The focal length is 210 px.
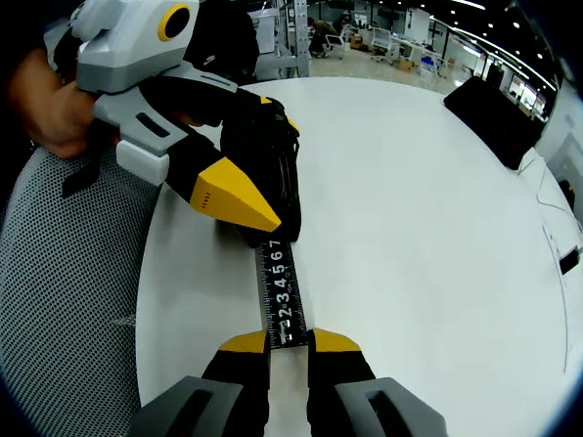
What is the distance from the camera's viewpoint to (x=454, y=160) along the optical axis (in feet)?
0.705

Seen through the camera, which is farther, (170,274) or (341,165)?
(341,165)

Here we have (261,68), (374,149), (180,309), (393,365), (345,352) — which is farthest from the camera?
(261,68)

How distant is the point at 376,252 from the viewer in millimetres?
155

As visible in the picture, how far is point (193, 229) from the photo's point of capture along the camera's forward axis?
176 millimetres

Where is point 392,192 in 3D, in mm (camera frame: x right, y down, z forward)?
(100, -27, 187)

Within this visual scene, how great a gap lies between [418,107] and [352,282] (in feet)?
1.190

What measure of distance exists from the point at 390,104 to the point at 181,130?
1.126ft

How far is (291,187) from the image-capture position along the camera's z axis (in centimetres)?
14.1

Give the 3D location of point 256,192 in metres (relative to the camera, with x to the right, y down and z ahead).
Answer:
(-0.021, -0.016, 0.123)

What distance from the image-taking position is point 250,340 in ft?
0.277

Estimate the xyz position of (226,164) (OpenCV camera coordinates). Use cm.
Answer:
(-3.8, -3.2, 11.4)

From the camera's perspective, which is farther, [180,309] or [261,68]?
[261,68]

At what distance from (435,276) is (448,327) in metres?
0.047

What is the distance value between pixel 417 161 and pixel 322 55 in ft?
12.029

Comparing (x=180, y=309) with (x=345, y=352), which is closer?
(x=345, y=352)

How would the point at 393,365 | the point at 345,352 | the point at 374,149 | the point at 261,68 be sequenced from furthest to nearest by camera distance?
the point at 261,68 → the point at 374,149 → the point at 393,365 → the point at 345,352

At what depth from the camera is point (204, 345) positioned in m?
0.120

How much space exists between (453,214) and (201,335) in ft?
0.846

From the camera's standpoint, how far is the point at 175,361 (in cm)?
11.1

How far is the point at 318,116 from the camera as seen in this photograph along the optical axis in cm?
26.4

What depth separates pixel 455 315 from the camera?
11.8cm

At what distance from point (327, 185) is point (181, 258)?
15.0cm
